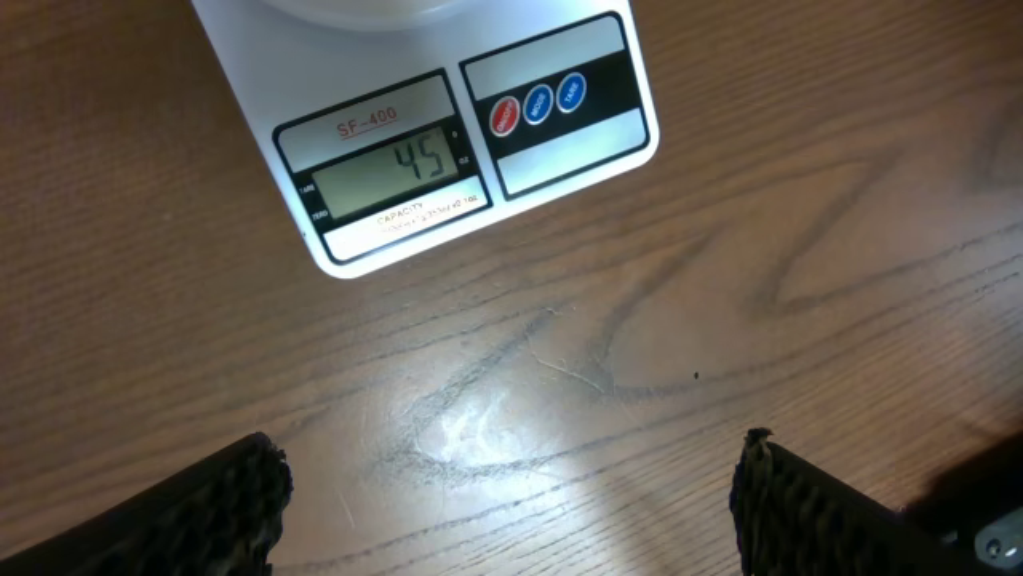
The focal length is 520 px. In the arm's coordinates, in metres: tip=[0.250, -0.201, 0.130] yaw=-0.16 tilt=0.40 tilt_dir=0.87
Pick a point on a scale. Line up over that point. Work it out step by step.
Scale: pixel (464, 136)
Where the gripper would land: (446, 330)
Error right in the picture: about 0.005 m
Error up in the picture: about 0.080 m
Picture right, in the arm's axes = (cos(yaw), sin(yaw)) = (cos(-0.16), sin(-0.16)) = (0.987, -0.159)
Picture up, in the arm's axes = (-sin(yaw), cos(yaw)) = (0.159, 0.987)
Move = error right * picture right + error up * picture up = 0.005 * (0.987, -0.159) + 0.080 * (0.159, 0.987) = (0.018, 0.078) m
Target = tip + move = (0.250, -0.201) + (0.018, 0.078) = (0.268, -0.123) m
Distance to move = sqrt(0.018^2 + 0.078^2) = 0.080 m
Lined up before the move (within 0.02 m)? 0.080 >= 0.02, so no
